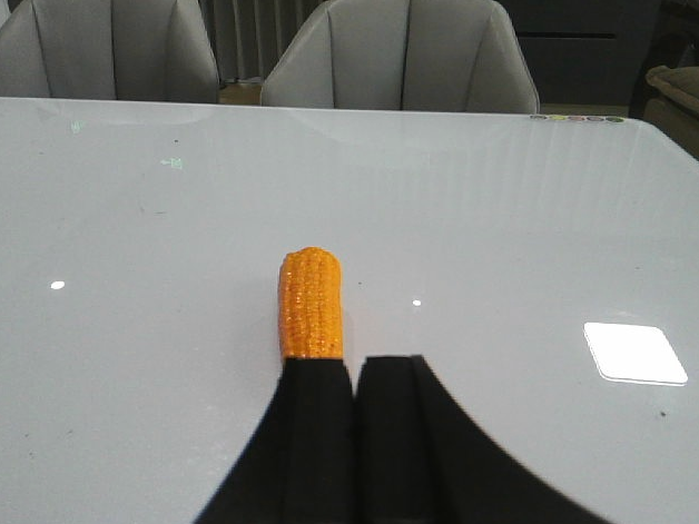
Is point (350, 59) or is the corn seen at (311, 304) the farther one from the camera?
Options: point (350, 59) | the corn seen at (311, 304)
Answer: point (350, 59)
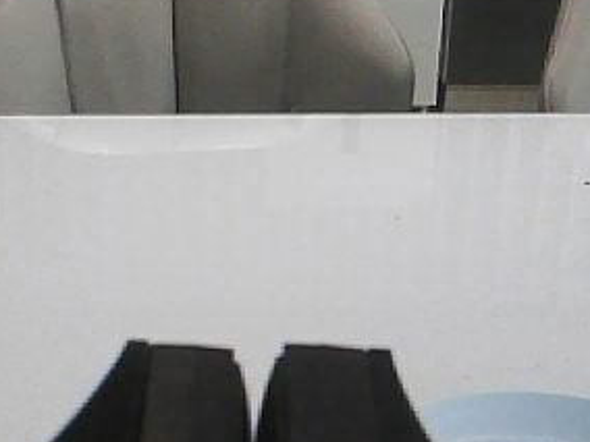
Is point (36, 393) or is point (17, 237) the farther one from the camera?
Options: point (17, 237) | point (36, 393)
Answer: point (17, 237)
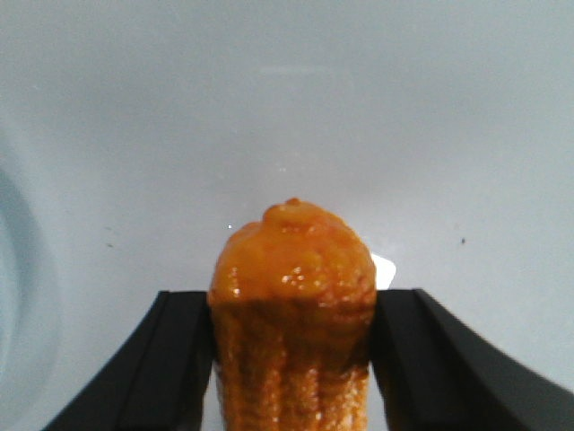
Is point (497, 69) or is the corn seen at (292, 314) the farther one from the camera?
Options: point (497, 69) | the corn seen at (292, 314)
Answer: point (497, 69)
